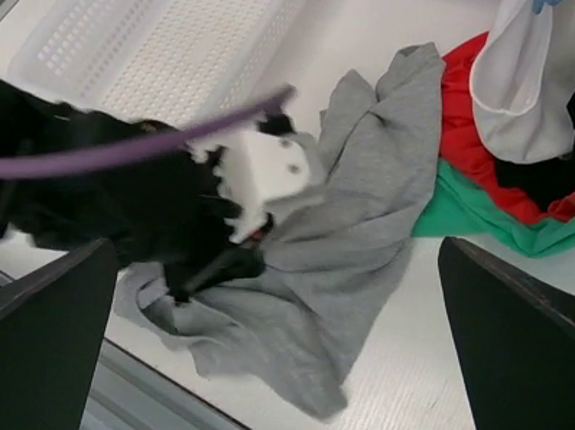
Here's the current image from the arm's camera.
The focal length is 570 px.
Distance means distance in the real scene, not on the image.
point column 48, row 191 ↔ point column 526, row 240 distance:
33.9 centimetres
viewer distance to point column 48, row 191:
28.3 centimetres
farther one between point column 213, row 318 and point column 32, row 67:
Point column 32, row 67
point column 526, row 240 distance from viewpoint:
43.2 centimetres
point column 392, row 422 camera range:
46.8 centimetres
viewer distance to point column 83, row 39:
66.6 centimetres
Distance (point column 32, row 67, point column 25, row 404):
60.5 centimetres
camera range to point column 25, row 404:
10.0 centimetres
